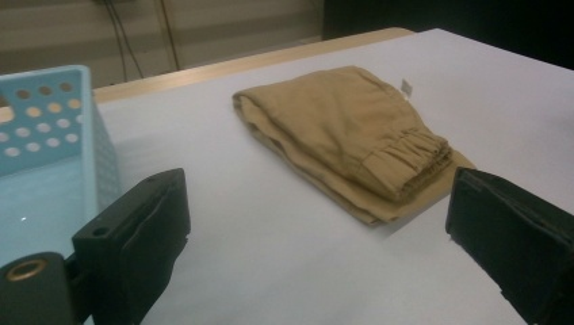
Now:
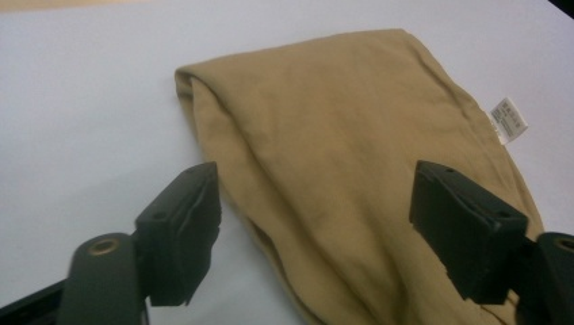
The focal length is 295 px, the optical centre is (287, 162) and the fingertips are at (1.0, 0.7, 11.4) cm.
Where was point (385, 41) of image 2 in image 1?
[341, 71]
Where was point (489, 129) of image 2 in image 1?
[399, 96]
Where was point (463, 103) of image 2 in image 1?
[386, 88]
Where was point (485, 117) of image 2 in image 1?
[397, 91]
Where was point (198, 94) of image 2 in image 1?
[244, 103]
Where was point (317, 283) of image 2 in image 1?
[305, 161]
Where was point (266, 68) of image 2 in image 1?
[275, 88]
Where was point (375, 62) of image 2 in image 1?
[335, 80]
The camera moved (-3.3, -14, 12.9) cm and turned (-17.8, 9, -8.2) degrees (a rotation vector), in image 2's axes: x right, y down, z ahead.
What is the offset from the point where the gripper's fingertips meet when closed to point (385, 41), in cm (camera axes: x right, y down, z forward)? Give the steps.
Same point in image 1: (341, 71)
Lens distortion: small
Corrected for the turn = (341, 71) rotated by (17.8, -9, 8.2) degrees = (320, -33)
Shift in y = -33 − 41 = -74 px
Pixels from centre = -33 − 162 = -195 px
Depth = (focal length × move down − pixels from centre × move ahead) / shift = (295 × (-14) − (-195) × 12.9) / (-74) = (-4130 − (-2515.5)) / (-74) = -1614.5 / (-74) = 21.8 cm
Right of the camera = (x − centre x) × depth / focal length = (385 − 287) × 21.8 / 295 = 7.2 cm
Down from the camera = (y − centre y) × depth / focal length = (41 − 162) × 21.8 / 295 = -8.9 cm
From the fingertips = (right, down, depth) − fingertips = (7.2, -8.9, 21.8) − (1.0, 0.7, 11.4) = (6.2, -9.6, 10.4) cm
Between the fingers? no
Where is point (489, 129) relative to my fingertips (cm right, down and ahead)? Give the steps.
Same point in image 1: (399, 96)
Lens distortion: small
Corrected for the turn = (399, 96) rotated by (17.8, -9, 8.2) degrees = (374, 11)
Shift in y = 11 − 129 = -118 px
Pixels from centre = 11 − 162 = -151 px
Depth = (focal length × move down − pixels from centre × move ahead) / shift = (295 × (-14) − (-151) × 12.9) / (-118) = (-4130 − (-1947.9)) / (-118) = -2182.1 / (-118) = 18.5 cm
Right of the camera = (x − centre x) × depth / focal length = (489 − 287) × 18.5 / 295 = 12.7 cm
Down from the camera = (y − centre y) × depth / focal length = (129 − 162) × 18.5 / 295 = -2.1 cm
From the fingertips = (right, down, depth) − fingertips = (12.7, -2.1, 18.5) − (1.0, 0.7, 11.4) = (11.7, -2.8, 7.1) cm
Between the fingers? no
